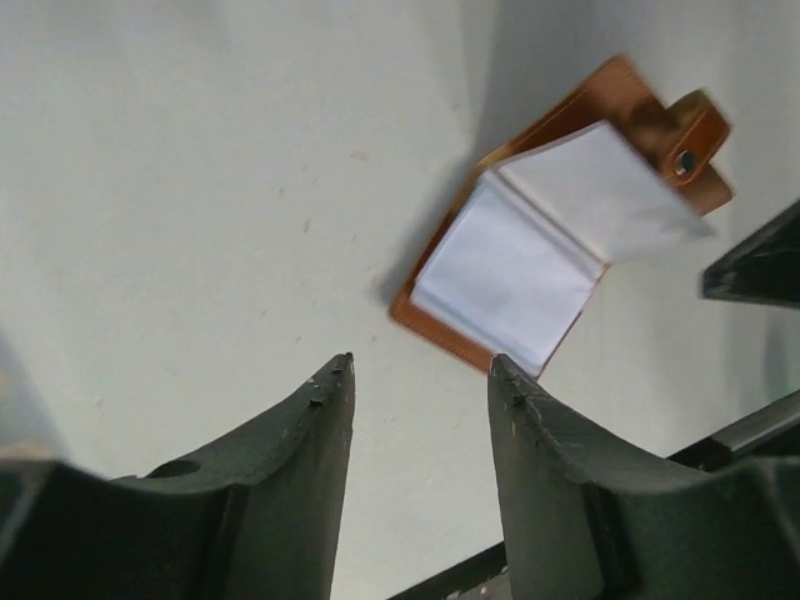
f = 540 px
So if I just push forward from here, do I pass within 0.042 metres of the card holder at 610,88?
no
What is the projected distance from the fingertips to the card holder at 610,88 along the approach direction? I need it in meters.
roughly 0.157 metres
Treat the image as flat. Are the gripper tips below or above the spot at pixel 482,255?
below
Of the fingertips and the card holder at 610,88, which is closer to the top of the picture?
the card holder at 610,88
